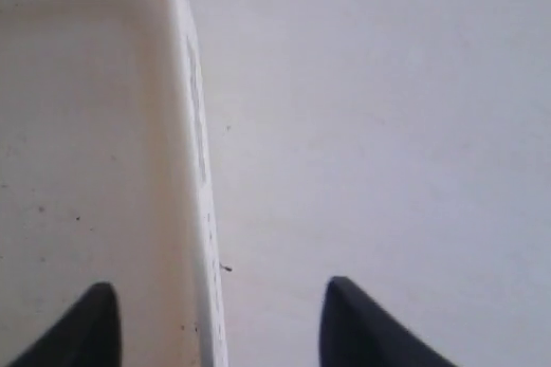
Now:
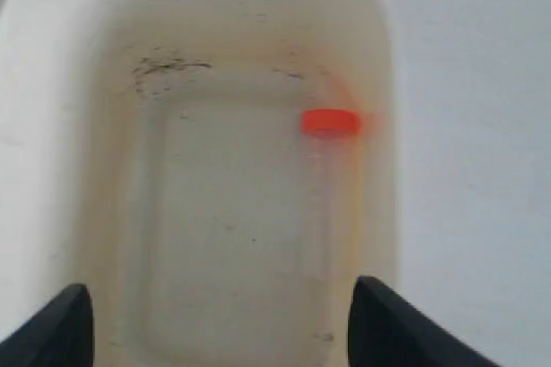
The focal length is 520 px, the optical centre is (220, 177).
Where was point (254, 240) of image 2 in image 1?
[60, 174]
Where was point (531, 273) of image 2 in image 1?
[421, 244]
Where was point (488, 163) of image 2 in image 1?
[391, 90]
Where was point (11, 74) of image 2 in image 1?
out of view
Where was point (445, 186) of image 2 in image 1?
[330, 118]
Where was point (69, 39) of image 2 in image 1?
out of view
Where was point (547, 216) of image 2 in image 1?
[454, 170]
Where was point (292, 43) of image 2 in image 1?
out of view
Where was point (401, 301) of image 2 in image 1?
on the gripper
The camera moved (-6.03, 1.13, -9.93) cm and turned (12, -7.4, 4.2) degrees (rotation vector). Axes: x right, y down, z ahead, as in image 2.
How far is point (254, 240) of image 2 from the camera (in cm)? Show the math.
In image 1: (60, 174)
Lens distortion: small
With the camera's turn undone = (60, 174) rotated by (-12, 7.4, -4.2) degrees = (133, 292)
Disparity in x = 133 − 254 = -121 px
Pixels from centre = 133 − 220 = -87 px
Depth = (focal length × move right − pixels from centre × move ahead) ÷ disparity = (520 × (-6.03) − (-87) × (-9.93)) ÷ (-121) = (-3135.6 − 863.91) ÷ (-121) = -3999.51 ÷ (-121) = 33.1 cm
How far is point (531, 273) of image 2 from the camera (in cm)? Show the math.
In image 1: (421, 244)
Lens distortion: small
With the camera's turn undone = (421, 244) rotated by (-12, 7.4, -4.2) degrees = (525, 348)
Disparity in y = 348 − 273 = 75 px
Pixels from centre = 348 − 177 = 171 px
Depth = (focal length × move down − pixels from centre × move ahead) ÷ disparity = (520 × 1.13 − 171 × (-9.93)) ÷ 75 = (587.6 − (-1698.03)) ÷ 75 = 2285.63 ÷ 75 = 30.5 cm
